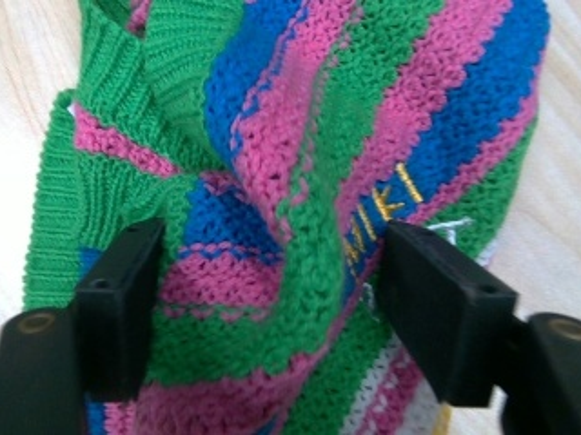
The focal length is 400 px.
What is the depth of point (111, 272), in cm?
6.8
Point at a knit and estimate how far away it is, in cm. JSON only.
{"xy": [305, 164], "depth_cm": 7.0}
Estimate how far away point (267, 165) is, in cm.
6.9
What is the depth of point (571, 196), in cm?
11.3
